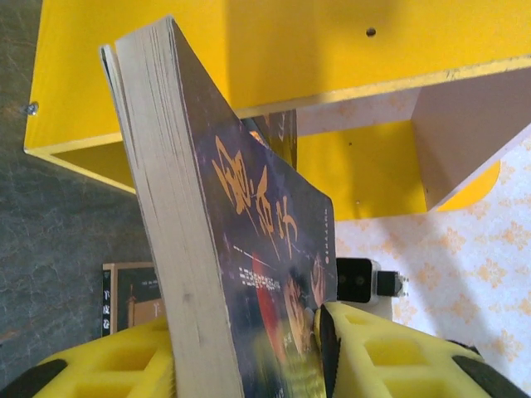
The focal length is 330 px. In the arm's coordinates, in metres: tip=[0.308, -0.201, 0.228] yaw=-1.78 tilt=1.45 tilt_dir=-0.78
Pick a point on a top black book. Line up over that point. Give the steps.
Top black book: pixel (216, 252)
Going straight down, the gripper lands: left of the picture
Error right in the picture ~ -0.040 m (measured parallel to the ground, though from here the point appears right of the landing spot)
Error up in the picture ~ 0.005 m
Picture right, in the arm's axes = (cos(yaw), sin(yaw)) = (cos(-1.78), sin(-1.78)) = (-0.208, -0.978)
Picture up, in the arm's axes = (-sin(yaw), cos(yaw)) = (0.978, -0.208)
Move = error right * picture right + error up * picture up = -0.040 * (-0.208, -0.978) + 0.005 * (0.978, -0.208) = (0.013, 0.038) m
Goal = tip + move = (0.308, -0.201) + (0.013, 0.038) = (0.321, -0.163) m
Distance to move = sqrt(0.013**2 + 0.038**2) = 0.040 m
Lined up before moving (within 0.02 m)? 0.040 >= 0.02, so no
